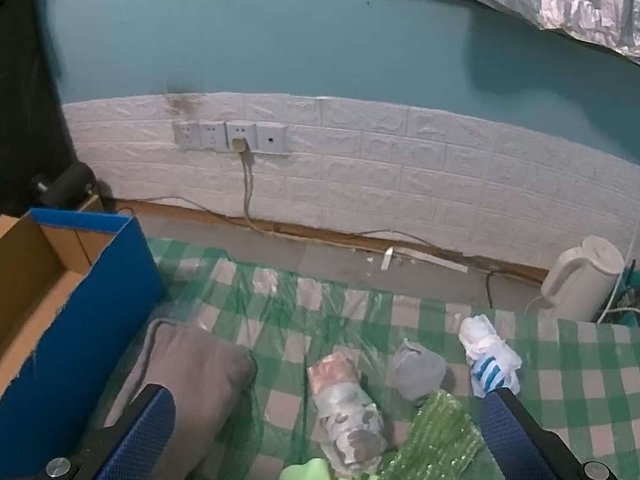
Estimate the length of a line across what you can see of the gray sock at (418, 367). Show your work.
Real size ~ 4.9 cm
Endpoints: (403, 396), (429, 349)
Size in pixels = sqrt((429 - 403)**2 + (396 - 349)**2) = 54 px
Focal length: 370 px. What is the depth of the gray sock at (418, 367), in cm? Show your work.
Depth = focal length * real size / size in pixels = 370 * 4.9 / 54 = 33.6 cm
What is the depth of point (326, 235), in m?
1.046
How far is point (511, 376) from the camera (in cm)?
32.1
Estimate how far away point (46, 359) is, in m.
0.246
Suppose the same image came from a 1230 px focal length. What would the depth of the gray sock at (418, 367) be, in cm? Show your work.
Depth = focal length * real size / size in pixels = 1230 * 4.9 / 54 = 111.6 cm
